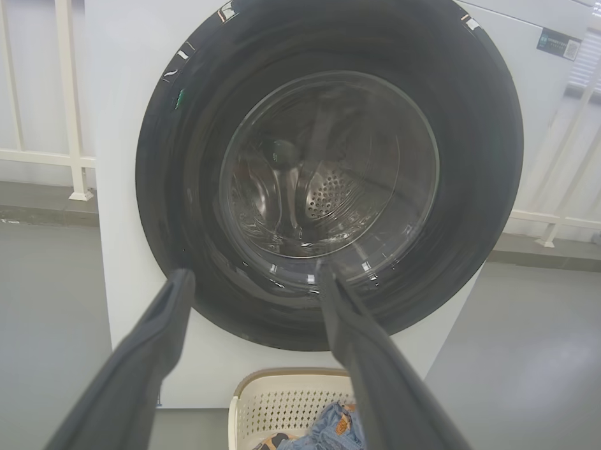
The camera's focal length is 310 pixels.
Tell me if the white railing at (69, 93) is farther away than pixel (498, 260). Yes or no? No.
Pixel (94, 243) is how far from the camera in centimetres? 95.8 cm.
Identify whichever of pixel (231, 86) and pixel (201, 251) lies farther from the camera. Pixel (201, 251).
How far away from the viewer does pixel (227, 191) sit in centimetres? 39.3 cm.
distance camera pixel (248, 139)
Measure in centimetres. 37.6 cm.
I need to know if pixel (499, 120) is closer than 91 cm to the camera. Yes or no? Yes.
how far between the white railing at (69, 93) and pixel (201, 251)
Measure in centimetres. 86.9 cm.
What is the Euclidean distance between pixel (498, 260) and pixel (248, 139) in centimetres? 141.5 cm.
